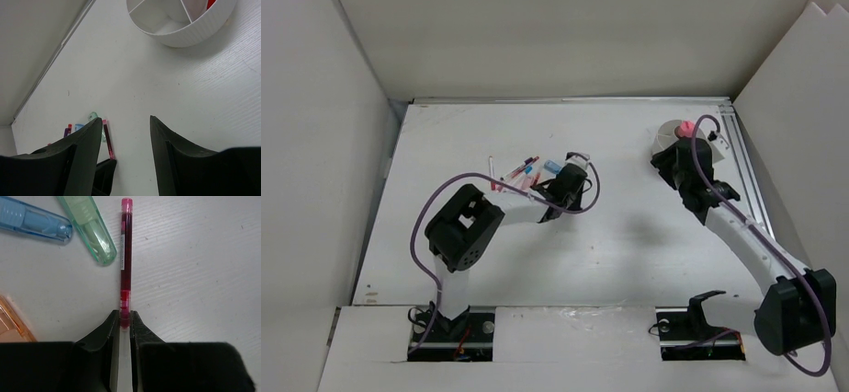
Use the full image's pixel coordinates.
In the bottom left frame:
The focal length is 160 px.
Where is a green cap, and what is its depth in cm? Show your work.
Position in the image: (90, 228)
Endpoints: (78, 232), (102, 219)
Size in the image = sqrt((102 - 78)^2 + (232 - 219)^2) = 27 px
True size: about 2.3 cm
Distance from the camera = focal length * true size / size in the image = 160 * 2.3 / 27 = 13.6 cm
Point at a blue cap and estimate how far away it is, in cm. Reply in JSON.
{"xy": [38, 222], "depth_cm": 13.0}
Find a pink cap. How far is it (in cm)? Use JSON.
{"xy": [127, 205], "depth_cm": 13.7}
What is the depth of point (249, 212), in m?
0.160
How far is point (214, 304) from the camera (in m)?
0.164
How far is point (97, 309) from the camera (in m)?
0.151
